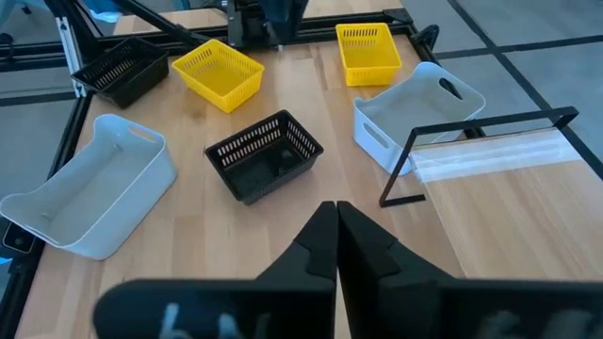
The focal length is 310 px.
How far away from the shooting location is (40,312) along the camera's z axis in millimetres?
393

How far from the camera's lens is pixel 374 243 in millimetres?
74

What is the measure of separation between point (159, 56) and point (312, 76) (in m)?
0.324

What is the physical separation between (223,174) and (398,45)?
0.535 meters

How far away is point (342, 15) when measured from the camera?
0.771 metres

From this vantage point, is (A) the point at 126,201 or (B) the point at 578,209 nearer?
(B) the point at 578,209

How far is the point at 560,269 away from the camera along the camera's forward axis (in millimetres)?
288

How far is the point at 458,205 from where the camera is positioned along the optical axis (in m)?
0.325

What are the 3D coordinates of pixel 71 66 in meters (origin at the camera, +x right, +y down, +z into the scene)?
(-0.457, -0.207, 0.605)

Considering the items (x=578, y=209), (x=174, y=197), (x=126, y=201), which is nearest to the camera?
(x=578, y=209)

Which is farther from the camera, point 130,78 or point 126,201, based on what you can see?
point 130,78

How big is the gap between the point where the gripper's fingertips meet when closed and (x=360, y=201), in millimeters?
404

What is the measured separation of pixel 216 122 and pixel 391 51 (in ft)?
1.291

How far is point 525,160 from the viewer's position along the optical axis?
14.16 inches

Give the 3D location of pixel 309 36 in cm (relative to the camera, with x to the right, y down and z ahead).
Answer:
(2.5, -31.7, 72.4)

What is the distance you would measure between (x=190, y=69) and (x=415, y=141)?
486 millimetres

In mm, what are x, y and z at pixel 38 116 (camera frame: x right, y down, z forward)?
(-1449, -295, 1677)

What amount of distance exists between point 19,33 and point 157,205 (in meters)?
2.496

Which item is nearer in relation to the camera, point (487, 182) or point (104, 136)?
point (487, 182)

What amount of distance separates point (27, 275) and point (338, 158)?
19.36 inches

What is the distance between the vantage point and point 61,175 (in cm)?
45.4

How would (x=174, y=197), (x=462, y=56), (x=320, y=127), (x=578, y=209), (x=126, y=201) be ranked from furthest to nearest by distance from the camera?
(x=462, y=56) → (x=320, y=127) → (x=174, y=197) → (x=126, y=201) → (x=578, y=209)

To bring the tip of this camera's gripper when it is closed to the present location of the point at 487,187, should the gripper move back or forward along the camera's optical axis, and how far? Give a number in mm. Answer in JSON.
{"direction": "forward", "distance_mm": 228}

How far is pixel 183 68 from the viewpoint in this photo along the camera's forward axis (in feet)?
2.011

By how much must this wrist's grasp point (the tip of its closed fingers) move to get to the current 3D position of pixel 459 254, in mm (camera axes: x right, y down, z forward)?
(146, 65, 186)

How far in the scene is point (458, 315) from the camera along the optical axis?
35 millimetres

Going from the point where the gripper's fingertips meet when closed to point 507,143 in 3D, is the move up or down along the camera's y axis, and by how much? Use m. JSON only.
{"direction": "up", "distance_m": 0.050}
